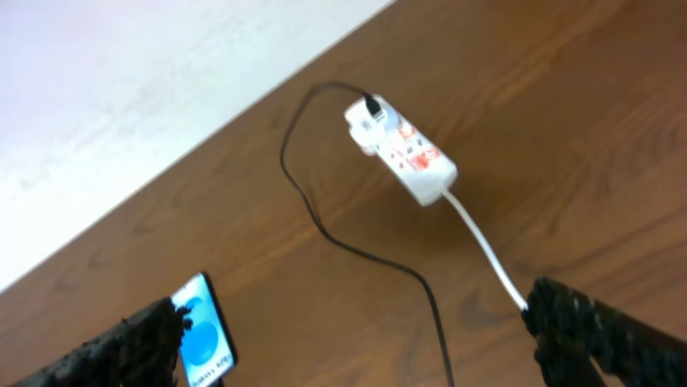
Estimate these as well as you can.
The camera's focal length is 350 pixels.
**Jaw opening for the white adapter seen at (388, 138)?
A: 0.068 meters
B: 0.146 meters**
A: 0.068 meters

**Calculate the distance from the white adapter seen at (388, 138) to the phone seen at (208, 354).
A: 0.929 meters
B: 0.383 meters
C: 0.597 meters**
B: 0.383 meters

